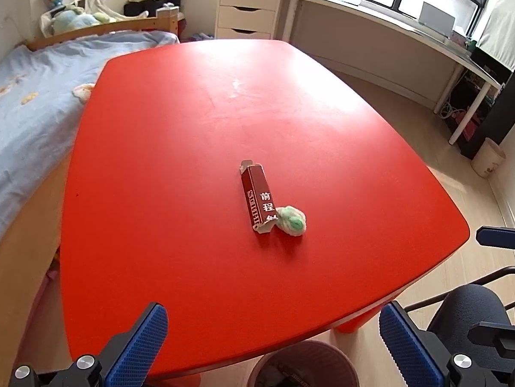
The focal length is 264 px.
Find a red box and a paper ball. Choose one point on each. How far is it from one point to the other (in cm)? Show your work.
Red box: at (257, 201), depth ~ 25.8 cm
Paper ball: at (292, 221), depth ~ 24.7 cm
Gap across the image ~ 3.9 cm
Depth gap = 25.8 - 24.7 = 1.1 cm
Straight-line distance = sqrt(gap across the image**2 + depth gap**2) = sqrt(3.9**2 + 1.1**2) = 4.1 cm
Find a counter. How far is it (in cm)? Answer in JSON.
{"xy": [194, 149], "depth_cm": 30.8}
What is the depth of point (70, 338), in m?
0.164
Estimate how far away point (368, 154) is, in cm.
36.0
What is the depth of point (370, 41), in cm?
146.7
